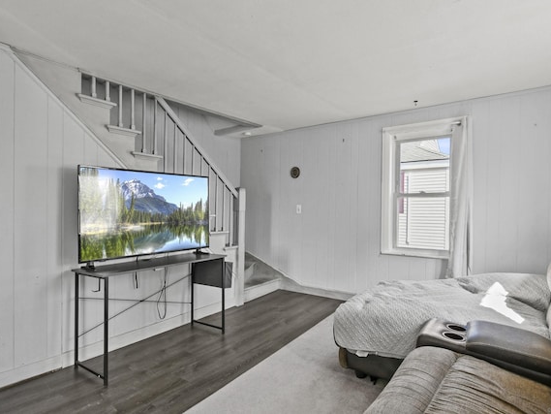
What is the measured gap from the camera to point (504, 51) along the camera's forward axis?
2.32 m

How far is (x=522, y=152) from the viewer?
311cm

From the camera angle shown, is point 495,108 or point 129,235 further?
point 495,108

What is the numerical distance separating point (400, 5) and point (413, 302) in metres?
1.95

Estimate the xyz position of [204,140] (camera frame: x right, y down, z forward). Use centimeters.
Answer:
(-103, -98, 482)

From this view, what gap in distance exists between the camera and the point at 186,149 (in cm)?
445

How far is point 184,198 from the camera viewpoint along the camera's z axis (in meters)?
3.21

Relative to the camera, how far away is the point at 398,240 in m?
3.95

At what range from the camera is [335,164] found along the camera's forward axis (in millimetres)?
4377

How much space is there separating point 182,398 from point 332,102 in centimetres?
301

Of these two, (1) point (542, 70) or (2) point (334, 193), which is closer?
(1) point (542, 70)

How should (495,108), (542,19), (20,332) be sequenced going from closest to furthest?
(542,19), (20,332), (495,108)

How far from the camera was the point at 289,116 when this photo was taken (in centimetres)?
411

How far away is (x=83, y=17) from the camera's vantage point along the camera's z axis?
199 cm

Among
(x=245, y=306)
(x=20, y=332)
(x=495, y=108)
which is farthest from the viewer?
(x=245, y=306)

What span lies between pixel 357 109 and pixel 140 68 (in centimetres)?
230

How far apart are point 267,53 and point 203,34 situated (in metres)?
0.49

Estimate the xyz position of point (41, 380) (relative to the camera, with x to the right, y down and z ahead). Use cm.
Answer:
(-167, 124, 240)

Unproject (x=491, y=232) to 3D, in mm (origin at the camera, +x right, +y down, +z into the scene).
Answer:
(2218, 259, 3265)

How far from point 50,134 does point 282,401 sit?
255 centimetres

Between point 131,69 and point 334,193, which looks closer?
point 131,69

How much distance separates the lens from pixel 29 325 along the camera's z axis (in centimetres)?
244

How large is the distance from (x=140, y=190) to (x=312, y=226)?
244 cm
